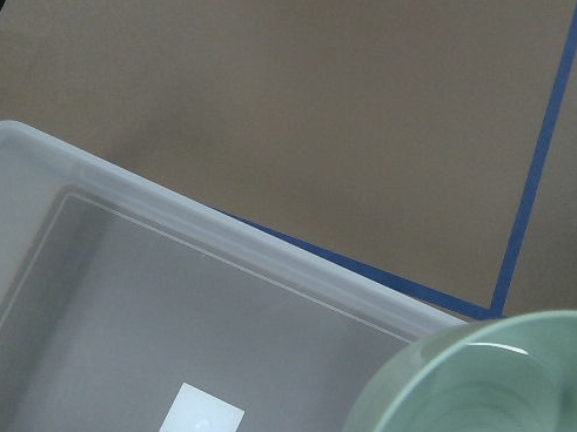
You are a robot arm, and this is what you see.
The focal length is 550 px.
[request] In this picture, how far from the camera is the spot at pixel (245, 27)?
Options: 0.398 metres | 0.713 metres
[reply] 0.398 metres
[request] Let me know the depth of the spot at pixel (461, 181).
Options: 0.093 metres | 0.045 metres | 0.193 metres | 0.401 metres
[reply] 0.401 metres
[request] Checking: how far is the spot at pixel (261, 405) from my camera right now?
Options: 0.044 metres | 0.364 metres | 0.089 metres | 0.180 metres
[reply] 0.364 metres
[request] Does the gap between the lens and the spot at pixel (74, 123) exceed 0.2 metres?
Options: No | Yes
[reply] Yes
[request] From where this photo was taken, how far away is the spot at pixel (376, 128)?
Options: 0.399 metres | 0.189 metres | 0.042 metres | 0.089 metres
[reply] 0.399 metres
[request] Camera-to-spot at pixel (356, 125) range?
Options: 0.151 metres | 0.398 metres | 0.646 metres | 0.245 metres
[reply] 0.398 metres
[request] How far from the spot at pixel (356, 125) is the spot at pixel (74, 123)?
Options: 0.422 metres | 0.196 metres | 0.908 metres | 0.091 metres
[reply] 0.196 metres
